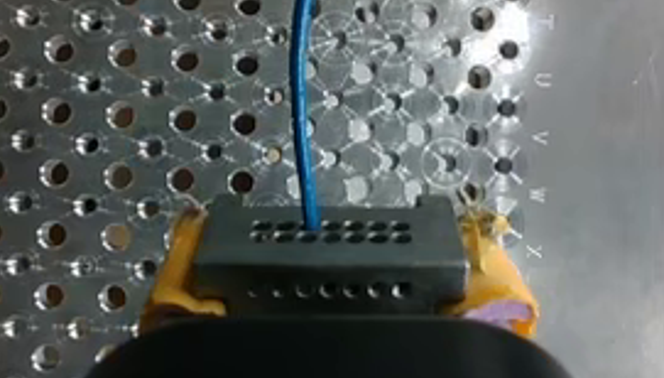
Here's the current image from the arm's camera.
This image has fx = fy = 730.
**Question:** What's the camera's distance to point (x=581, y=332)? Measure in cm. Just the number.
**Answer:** 26.0

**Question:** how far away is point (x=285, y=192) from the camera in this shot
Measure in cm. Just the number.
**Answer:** 24.8

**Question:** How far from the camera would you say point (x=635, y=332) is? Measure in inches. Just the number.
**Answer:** 10.3

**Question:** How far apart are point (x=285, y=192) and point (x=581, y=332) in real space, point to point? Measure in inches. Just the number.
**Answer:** 4.6

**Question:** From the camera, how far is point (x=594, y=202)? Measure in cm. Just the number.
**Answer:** 26.1

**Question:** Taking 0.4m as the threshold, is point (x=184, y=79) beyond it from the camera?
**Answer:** nope

